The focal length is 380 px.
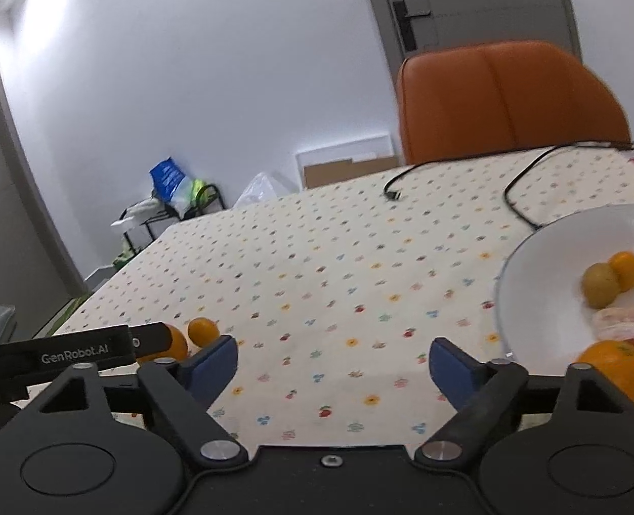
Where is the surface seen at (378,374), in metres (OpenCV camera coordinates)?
(0.034, 0.066, 0.205)

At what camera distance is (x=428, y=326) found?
0.226 metres

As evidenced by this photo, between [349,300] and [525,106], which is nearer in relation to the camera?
[349,300]

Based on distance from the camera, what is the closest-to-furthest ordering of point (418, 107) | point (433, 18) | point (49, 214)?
point (418, 107) < point (433, 18) < point (49, 214)

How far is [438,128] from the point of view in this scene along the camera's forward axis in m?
0.521

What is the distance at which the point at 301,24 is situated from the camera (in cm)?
142.0

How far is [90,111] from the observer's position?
185.7 cm

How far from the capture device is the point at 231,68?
5.205 ft

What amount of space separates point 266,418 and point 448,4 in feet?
5.323

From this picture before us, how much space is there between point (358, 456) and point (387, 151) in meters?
1.653

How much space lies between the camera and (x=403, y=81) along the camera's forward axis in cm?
54.1

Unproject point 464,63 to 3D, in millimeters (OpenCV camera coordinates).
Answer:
(254, -338, 562)

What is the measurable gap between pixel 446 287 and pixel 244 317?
0.520 feet

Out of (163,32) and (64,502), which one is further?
(163,32)

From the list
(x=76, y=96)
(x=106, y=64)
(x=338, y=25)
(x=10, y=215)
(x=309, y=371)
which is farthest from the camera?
(x=10, y=215)

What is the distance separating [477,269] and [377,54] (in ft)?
4.788

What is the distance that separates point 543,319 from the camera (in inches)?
6.92

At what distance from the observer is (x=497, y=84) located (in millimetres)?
568

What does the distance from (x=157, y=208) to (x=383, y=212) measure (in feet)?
5.887

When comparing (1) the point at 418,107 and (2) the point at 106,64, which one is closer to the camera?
(1) the point at 418,107

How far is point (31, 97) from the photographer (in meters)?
1.896

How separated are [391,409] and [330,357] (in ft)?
0.194

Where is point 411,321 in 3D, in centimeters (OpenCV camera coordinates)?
(6.0, 4.1, 23.5)
